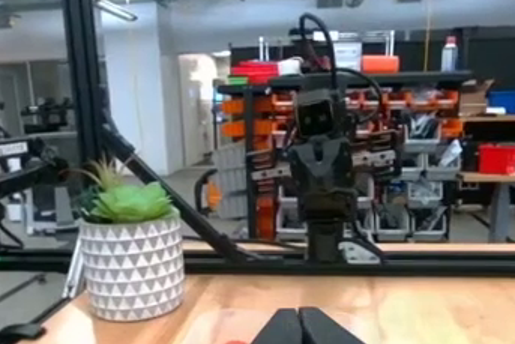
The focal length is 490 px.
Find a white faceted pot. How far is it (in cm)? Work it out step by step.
Pixel: (134, 250)
Opposite edges: (84, 273), (182, 267)
Span in pixels = sqrt((182 - 84)^2 + (273 - 267)^2) = 98 px
Real span: about 12.5 cm
Distance from the camera = focal length * real span / span in pixels = 490 * 12.5 / 98 = 62.5 cm
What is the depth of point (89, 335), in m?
0.59
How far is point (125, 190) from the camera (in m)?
0.62
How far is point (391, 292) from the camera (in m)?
0.69
